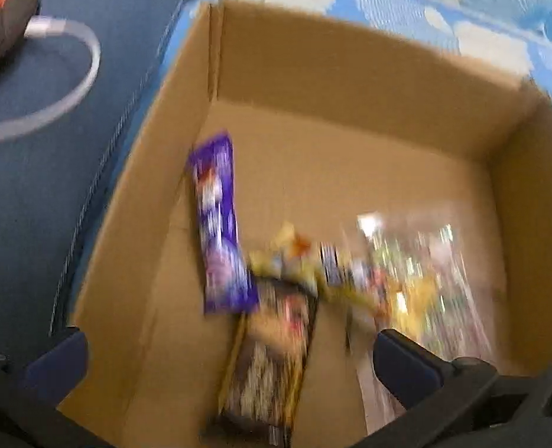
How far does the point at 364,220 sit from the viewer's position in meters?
0.332

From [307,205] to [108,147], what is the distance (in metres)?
0.153

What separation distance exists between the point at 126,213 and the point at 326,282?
13.0 cm

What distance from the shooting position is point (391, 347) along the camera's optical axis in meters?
0.120

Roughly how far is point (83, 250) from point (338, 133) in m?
0.230

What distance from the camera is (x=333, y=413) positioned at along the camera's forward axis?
0.255 m

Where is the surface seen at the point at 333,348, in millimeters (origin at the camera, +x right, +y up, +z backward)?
(39, -81, -279)

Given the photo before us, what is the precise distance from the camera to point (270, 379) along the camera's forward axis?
242mm

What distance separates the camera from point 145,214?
238 mm

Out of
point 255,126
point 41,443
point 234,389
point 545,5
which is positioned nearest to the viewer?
point 41,443

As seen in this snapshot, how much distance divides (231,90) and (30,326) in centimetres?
24.7

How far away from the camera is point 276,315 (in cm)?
26.6

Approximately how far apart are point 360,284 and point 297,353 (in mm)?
56

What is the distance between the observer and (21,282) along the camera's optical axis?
205mm

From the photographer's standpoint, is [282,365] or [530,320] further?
[530,320]

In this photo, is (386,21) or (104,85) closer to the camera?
(104,85)

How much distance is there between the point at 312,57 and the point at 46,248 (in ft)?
0.770

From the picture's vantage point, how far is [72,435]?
6.2 cm

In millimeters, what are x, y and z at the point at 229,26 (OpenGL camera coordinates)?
(-32, 148, -305)

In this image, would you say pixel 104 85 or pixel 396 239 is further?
pixel 396 239

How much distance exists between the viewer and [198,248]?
29.8 centimetres

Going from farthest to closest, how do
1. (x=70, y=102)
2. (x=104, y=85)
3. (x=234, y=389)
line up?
(x=104, y=85)
(x=234, y=389)
(x=70, y=102)

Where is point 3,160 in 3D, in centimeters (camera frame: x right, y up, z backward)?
(-13.8, 3.3, -19.2)
